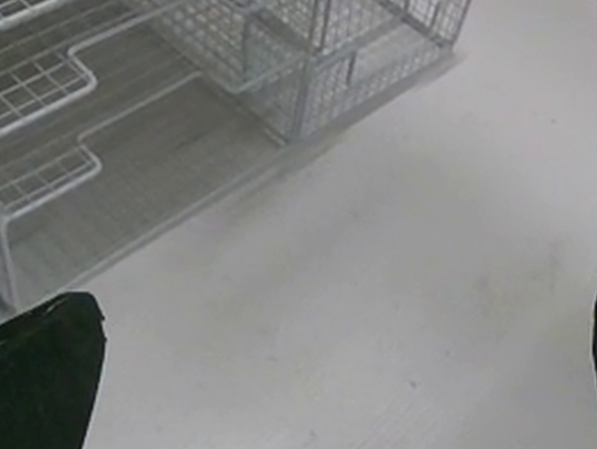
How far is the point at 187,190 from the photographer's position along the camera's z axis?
0.600 m

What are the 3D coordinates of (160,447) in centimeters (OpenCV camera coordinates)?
(-7.3, 11.9, 48.5)

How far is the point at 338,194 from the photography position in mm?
611

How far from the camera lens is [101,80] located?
0.654 metres

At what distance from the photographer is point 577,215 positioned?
0.623 metres

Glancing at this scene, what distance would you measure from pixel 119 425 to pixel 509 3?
50.1 cm

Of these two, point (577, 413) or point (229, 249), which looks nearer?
point (577, 413)

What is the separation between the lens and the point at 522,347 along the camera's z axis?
21.53 inches

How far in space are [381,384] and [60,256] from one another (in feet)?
0.686

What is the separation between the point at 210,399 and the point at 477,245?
210 mm

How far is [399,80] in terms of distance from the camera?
68.9 centimetres

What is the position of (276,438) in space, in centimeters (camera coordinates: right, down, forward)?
(-1.1, 11.8, 49.5)

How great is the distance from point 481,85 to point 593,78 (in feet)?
0.330

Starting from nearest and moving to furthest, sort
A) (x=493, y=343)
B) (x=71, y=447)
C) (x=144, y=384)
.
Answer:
(x=71, y=447) < (x=144, y=384) < (x=493, y=343)

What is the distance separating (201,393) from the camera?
508 millimetres

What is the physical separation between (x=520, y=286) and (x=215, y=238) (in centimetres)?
20.1

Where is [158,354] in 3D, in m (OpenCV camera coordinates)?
(-0.079, 0.074, 0.521)

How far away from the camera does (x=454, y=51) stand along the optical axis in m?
0.723

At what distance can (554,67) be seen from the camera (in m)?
0.724

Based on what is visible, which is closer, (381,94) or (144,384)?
(144,384)

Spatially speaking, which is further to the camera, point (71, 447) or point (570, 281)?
point (570, 281)

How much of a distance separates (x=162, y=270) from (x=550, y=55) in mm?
381

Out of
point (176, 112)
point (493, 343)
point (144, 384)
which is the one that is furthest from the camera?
point (176, 112)
